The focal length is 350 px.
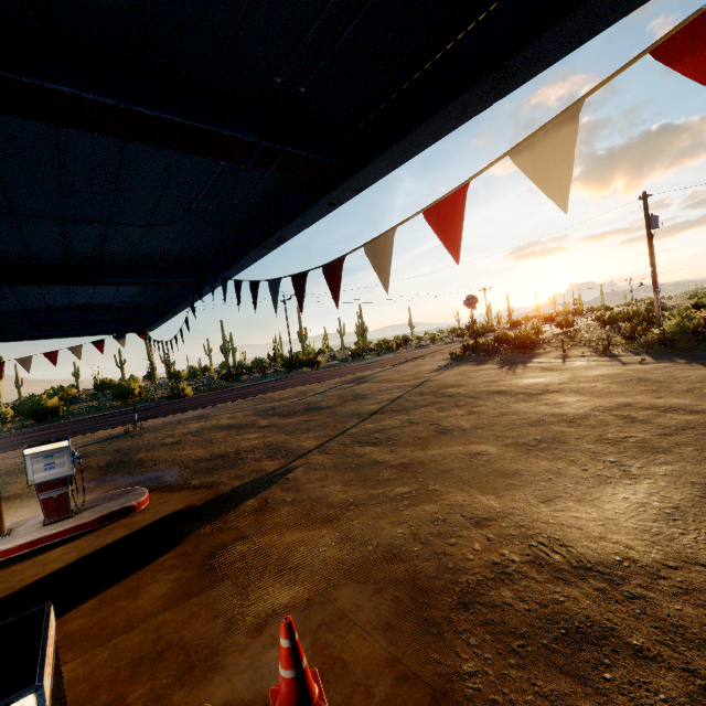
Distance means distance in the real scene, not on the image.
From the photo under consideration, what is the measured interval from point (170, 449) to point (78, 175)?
35.8 ft

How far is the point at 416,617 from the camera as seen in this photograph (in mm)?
3598

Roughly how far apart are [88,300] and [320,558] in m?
6.13

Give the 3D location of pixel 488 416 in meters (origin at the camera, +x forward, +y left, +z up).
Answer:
(10.56, -4.04, -1.90)

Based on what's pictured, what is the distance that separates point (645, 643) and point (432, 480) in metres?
4.00

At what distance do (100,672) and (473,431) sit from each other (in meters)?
8.29

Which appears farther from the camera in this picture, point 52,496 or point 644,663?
point 52,496

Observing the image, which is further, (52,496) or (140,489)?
(140,489)

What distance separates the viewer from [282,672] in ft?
9.20

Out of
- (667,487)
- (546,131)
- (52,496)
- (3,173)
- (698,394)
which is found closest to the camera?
(546,131)

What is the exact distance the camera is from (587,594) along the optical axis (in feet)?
11.7

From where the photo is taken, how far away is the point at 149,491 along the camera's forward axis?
847cm

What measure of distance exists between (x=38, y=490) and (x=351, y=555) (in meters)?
6.19

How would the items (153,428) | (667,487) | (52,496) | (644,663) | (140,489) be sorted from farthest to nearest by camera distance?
1. (153,428)
2. (140,489)
3. (52,496)
4. (667,487)
5. (644,663)

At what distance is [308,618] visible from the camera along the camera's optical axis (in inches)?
148

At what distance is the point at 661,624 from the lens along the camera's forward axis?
3.10m

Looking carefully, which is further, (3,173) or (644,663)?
(644,663)

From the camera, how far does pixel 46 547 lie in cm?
624

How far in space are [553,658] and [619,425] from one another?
703 centimetres

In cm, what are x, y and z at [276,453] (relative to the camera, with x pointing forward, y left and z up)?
(994, 216, -284)

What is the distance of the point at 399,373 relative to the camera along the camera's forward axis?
2292cm

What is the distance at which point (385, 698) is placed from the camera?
2.81 meters

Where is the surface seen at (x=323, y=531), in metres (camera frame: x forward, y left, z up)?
(5.52, 0.46, -2.79)
